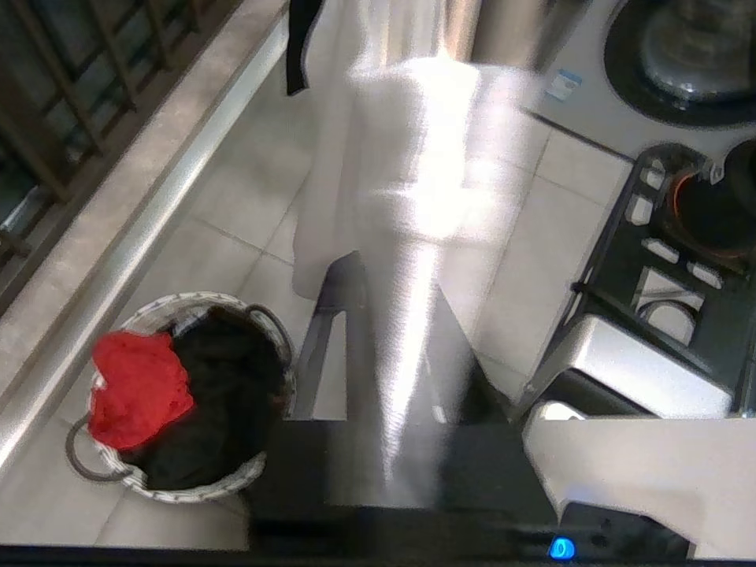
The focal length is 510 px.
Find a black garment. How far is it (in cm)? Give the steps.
Position in the image: (201, 447)
Opposite edges: (177, 489), (251, 320)
Size in pixels = sqrt((251 - 177)^2 + (489 - 320)^2) = 184 px
Actual size: about 32.2 cm
Depth = focal length * actual size / size in pixels = 510 * 32.2 / 184 = 89.2 cm
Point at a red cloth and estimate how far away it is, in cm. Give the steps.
Position in the image: (142, 400)
Opposite edges: (139, 446), (145, 337)
Size in pixels = sqrt((145 - 139)^2 + (446 - 337)^2) = 109 px
Actual size: about 18.9 cm
Depth = focal length * actual size / size in pixels = 510 * 18.9 / 109 = 88.4 cm
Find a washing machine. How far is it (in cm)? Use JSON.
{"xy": [681, 72], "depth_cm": 125.2}
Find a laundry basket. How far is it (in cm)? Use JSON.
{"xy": [181, 308], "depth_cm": 97.8}
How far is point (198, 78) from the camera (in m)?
1.193
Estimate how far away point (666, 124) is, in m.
1.353
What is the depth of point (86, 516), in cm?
116.6
